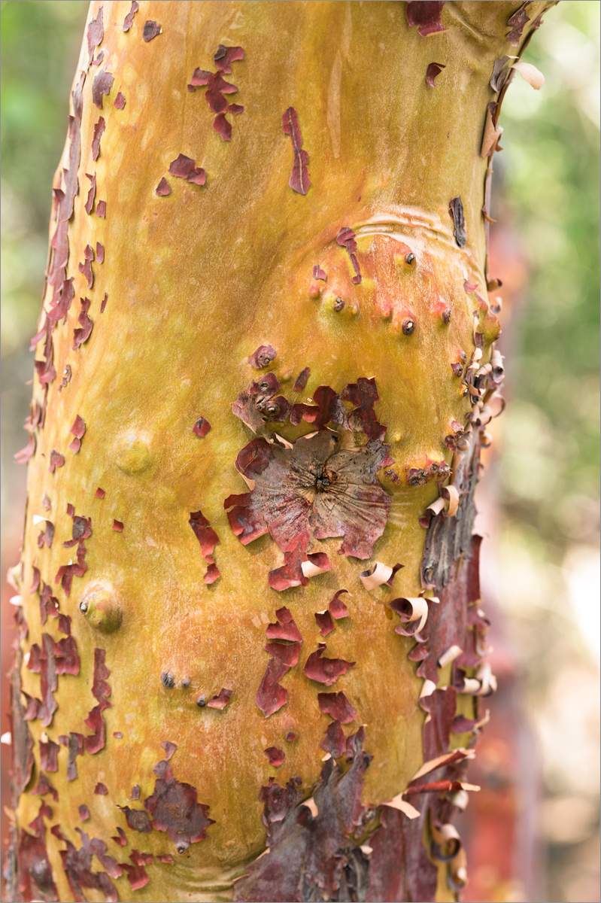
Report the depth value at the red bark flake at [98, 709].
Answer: 442 millimeters
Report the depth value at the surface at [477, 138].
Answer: 448 millimeters
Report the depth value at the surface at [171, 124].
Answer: 417 millimeters
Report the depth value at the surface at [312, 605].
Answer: 431 millimeters
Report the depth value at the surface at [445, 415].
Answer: 434 millimeters
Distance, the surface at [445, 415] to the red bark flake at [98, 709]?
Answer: 194 millimeters
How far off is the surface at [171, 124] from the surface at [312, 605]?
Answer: 205 millimeters
